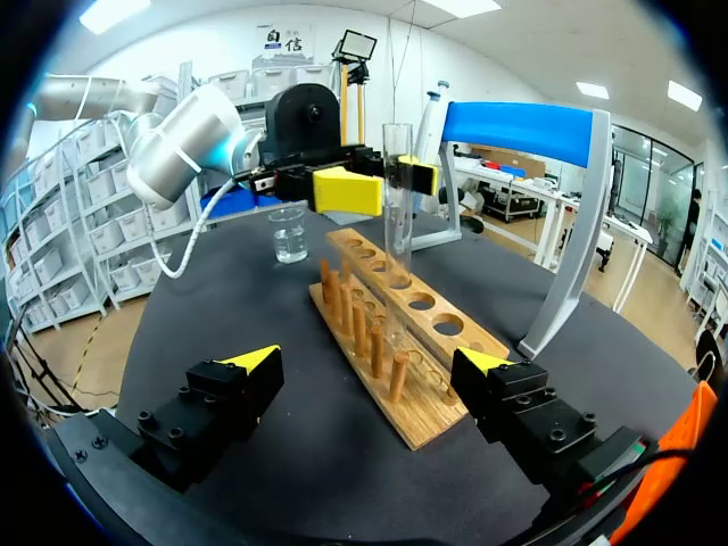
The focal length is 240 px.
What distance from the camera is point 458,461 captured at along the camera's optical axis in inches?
5.07

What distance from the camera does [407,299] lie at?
18.2cm

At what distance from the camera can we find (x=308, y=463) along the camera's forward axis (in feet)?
0.435

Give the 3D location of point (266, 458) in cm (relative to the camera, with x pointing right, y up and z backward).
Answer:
(-8.1, -15.3, -13.1)

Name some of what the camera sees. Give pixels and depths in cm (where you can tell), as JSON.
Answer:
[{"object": "rack", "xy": [393, 330], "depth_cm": 22.0}, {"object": "beaker", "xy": [287, 233]}]

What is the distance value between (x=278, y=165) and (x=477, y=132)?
10.02 inches

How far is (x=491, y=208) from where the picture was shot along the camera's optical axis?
116.89 inches

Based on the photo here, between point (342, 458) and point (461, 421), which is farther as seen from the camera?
point (461, 421)

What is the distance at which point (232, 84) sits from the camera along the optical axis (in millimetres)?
1103

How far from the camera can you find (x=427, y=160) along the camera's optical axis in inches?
12.62

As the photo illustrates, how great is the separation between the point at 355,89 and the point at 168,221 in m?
2.061

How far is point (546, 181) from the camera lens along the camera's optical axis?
1299mm

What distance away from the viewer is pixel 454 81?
2351mm

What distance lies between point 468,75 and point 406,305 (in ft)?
12.314

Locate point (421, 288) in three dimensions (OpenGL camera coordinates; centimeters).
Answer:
(4.2, -1.8, -18.9)

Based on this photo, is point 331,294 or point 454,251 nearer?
point 331,294

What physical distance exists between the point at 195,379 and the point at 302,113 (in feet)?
0.682

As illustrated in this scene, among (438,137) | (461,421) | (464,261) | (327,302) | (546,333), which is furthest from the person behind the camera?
(464,261)
